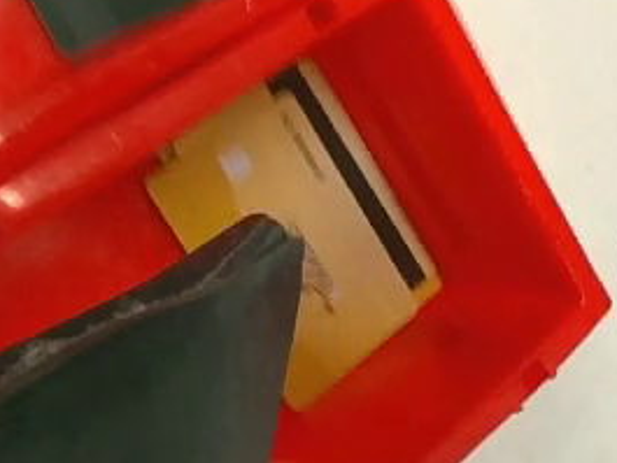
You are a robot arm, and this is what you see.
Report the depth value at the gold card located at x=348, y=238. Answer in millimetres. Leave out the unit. 297
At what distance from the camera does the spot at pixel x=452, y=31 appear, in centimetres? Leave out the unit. 22.9
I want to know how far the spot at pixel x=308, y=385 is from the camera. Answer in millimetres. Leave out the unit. 296
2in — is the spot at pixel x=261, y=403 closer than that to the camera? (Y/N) N
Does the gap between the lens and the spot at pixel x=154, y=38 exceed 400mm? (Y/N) N
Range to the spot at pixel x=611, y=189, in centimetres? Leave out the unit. 35.2
